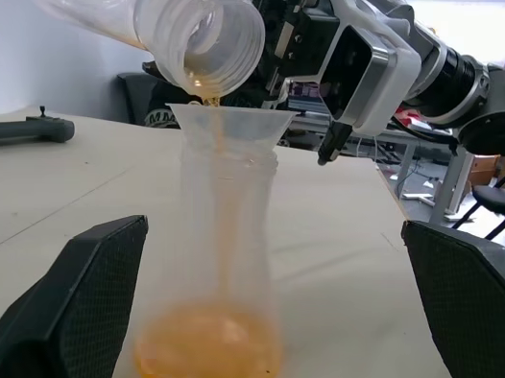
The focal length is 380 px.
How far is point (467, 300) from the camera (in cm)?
7.3
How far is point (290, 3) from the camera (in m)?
0.18
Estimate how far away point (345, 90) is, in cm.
18.4
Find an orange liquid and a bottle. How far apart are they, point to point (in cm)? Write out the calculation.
Orange liquid: pixel (208, 356), depth ≈ 21.6 cm
Bottle: pixel (222, 56), depth ≈ 16.1 cm
Gap across the image ≈ 15.1 cm
Depth gap = 21.6 - 16.1 = 5.5 cm
Distance = sqrt(gap across the image^2 + depth gap^2) = sqrt(15.1^2 + 5.5^2) = 16.1 cm
